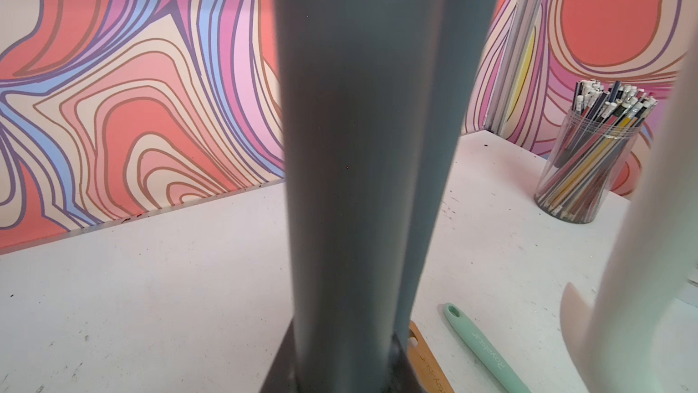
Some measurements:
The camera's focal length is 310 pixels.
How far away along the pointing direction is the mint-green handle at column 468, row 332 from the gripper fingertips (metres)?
About 0.140 m.
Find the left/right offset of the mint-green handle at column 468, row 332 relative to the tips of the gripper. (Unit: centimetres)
13.6 cm to the right.
